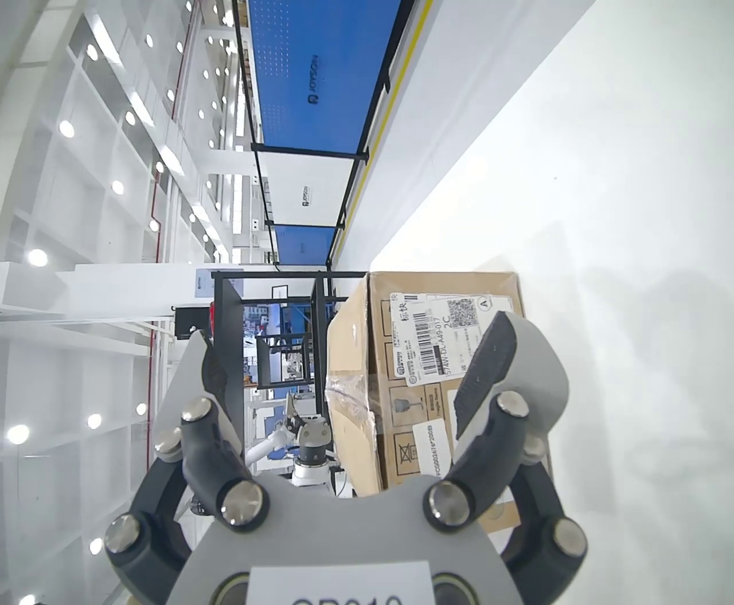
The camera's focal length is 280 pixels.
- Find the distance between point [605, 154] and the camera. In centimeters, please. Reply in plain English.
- That's 19.2 centimeters.
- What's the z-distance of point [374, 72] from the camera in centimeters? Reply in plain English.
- Maybe 202.1 centimeters.
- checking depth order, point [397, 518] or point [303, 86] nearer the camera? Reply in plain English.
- Should be point [397, 518].
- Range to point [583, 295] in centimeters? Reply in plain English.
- About 22.1 centimeters from the camera.
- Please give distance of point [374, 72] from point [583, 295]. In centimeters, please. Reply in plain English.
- Estimated: 250.0 centimeters.
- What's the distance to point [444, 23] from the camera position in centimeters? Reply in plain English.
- That's 141.2 centimeters.
